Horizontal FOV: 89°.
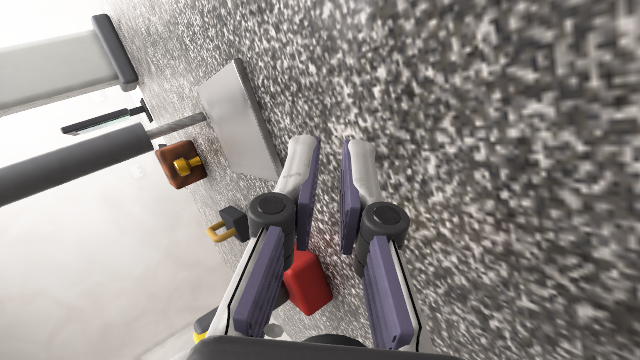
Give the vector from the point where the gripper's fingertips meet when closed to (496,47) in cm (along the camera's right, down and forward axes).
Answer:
(7.6, -6.0, 1.3)

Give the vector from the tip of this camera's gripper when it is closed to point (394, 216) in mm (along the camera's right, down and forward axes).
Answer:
(19, 11, -35)

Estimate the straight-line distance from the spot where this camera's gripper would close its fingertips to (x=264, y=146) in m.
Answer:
0.290

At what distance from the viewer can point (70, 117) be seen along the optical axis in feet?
10.063

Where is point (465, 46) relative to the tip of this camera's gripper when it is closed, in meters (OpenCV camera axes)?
(0.067, -0.065, 0.024)

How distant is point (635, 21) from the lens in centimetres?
11.0

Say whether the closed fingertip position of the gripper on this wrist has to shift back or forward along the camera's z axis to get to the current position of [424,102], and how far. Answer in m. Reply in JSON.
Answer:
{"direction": "forward", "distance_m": 0.059}

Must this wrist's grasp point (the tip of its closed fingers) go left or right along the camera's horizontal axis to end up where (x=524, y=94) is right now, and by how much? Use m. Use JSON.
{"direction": "right", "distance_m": 0.088}

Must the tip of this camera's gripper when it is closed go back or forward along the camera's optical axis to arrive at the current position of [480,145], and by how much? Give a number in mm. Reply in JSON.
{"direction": "forward", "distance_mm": 41}

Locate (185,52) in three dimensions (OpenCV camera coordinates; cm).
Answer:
(-23.2, -22.0, 56.7)

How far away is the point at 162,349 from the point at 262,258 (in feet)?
14.008

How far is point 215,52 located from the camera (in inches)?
17.60

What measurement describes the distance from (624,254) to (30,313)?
422.5cm

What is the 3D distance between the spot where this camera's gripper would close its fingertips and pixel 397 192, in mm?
130

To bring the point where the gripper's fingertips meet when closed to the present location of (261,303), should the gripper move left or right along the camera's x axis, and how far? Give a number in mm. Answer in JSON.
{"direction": "left", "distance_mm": 18}

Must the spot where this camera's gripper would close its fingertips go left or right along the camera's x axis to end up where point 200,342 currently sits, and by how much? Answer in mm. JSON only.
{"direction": "left", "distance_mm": 17}

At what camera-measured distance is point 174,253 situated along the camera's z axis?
11.977ft

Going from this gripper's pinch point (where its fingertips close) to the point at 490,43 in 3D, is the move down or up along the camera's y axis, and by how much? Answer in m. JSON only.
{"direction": "up", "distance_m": 0.063}

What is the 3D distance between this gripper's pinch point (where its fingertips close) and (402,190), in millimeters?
126

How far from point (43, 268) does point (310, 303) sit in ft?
12.217
